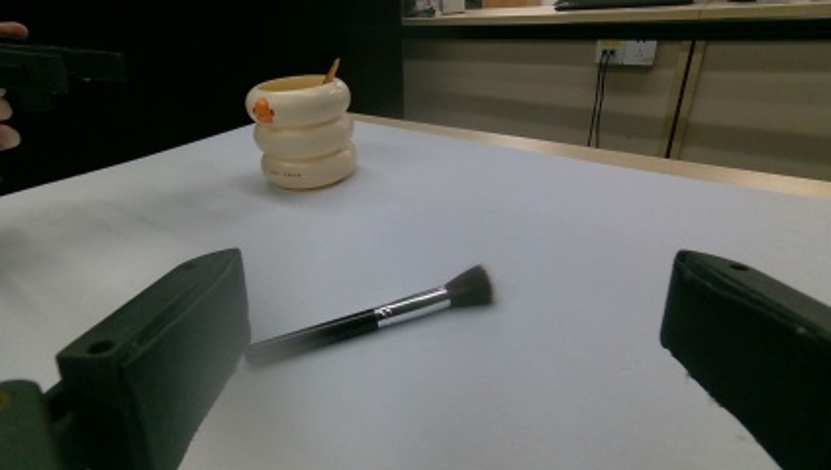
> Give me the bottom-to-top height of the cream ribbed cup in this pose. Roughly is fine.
99 millimeters
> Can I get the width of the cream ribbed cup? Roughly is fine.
98 millimeters
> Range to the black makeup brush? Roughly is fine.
259 millimeters
